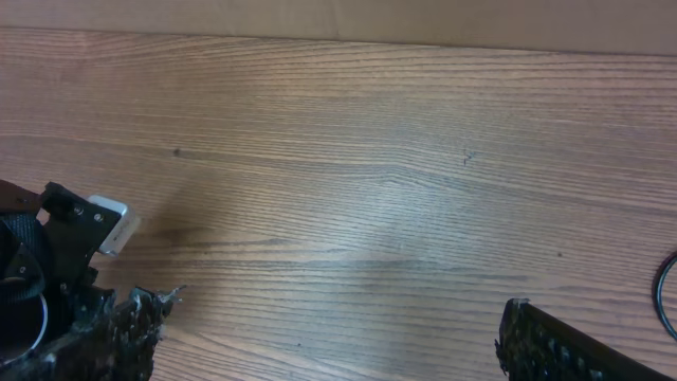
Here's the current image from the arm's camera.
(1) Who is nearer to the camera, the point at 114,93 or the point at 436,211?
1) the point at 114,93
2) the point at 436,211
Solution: 2
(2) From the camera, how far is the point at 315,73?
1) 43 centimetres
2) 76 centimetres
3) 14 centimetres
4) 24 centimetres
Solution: 1
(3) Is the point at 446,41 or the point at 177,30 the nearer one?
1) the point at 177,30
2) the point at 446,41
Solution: 2
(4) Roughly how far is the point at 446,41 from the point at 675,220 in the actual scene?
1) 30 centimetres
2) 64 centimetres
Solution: 1
